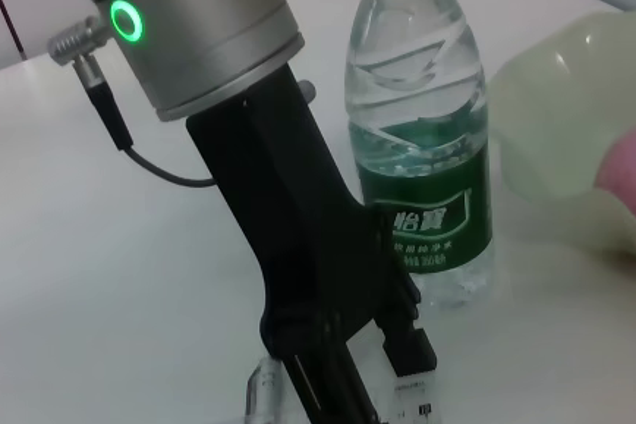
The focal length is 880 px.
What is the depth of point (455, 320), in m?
0.424
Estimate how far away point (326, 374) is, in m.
0.299
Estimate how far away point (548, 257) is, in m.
0.445
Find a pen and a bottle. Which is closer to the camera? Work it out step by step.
Pen: at (263, 404), depth ≈ 39.6 cm
Bottle: at (415, 81), depth ≈ 35.3 cm
Compare the depths: 35.3 < 39.6
Closer to the camera: bottle
